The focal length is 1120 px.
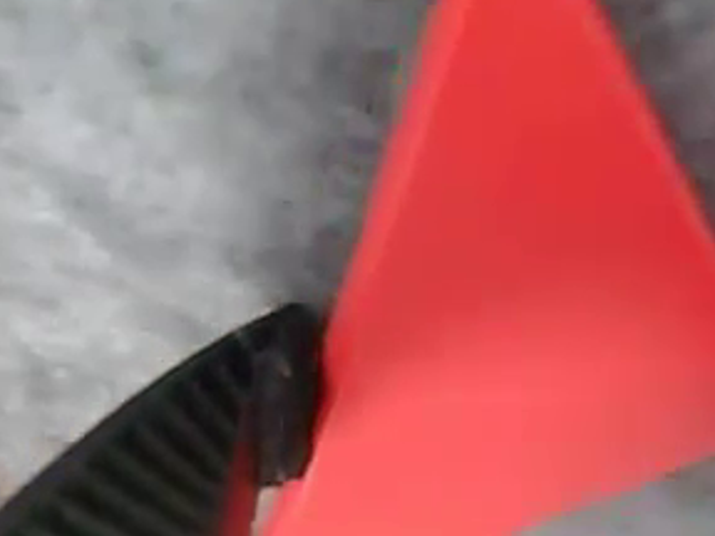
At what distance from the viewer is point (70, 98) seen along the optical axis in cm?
10.6

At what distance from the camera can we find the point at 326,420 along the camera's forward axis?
119 mm

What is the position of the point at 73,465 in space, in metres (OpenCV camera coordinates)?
(-0.024, 0.017, 0.100)

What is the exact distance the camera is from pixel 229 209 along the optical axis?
112 mm

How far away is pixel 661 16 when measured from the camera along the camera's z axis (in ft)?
0.315

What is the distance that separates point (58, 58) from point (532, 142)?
0.044 metres

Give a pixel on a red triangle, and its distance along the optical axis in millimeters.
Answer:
(530, 214), 103 millimeters

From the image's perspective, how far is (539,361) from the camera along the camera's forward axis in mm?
113

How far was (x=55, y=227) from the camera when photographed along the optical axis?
11.5 centimetres

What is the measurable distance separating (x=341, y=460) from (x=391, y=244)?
0.028 m

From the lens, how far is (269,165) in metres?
0.109

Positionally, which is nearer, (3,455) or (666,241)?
(666,241)

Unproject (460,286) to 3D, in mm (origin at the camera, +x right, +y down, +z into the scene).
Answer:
(10, 2, 108)

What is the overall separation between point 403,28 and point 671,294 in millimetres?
36

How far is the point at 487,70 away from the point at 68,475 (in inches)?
1.97

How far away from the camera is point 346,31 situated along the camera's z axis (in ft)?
0.327

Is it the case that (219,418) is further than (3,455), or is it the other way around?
(3,455)
